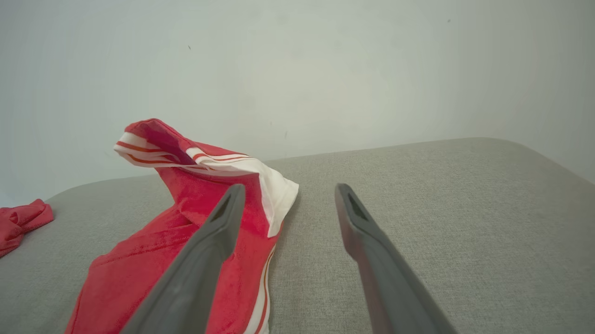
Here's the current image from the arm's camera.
Question: Tell me whether the point at (531, 283) is closer to the camera than the point at (201, 255).
A) No
B) Yes
Answer: A

Question: How far off is the point at (113, 163) from whoever took this picture?
A) 0.66 m
B) 0.47 m
Answer: A

Question: Which is the far one, the point at (413, 287) or the point at (318, 235)?
A) the point at (413, 287)
B) the point at (318, 235)
Answer: B

Question: Estimate depth: the point at (63, 180).
A) 0.45 m
B) 0.18 m
C) 0.71 m
D) 0.28 m
Answer: C

